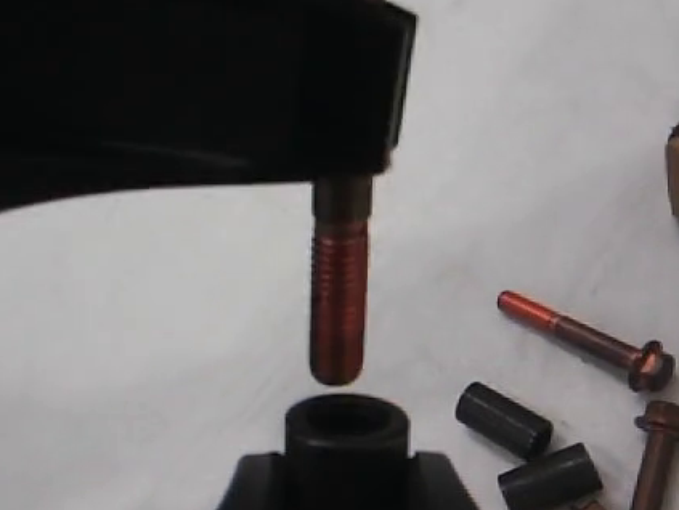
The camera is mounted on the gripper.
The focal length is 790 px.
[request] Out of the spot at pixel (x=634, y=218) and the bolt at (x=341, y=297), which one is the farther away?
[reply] I think the spot at pixel (x=634, y=218).
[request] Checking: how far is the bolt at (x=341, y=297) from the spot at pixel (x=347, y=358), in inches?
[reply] My estimate is 0.4 in.
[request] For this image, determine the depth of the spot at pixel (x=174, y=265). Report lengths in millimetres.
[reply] That's 419 mm.
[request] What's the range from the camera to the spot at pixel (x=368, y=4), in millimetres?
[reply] Estimated at 83 mm.
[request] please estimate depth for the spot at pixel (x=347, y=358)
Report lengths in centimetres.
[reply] Around 11.1 cm.
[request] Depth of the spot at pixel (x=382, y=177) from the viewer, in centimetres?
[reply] It's roughly 39.6 cm from the lens.
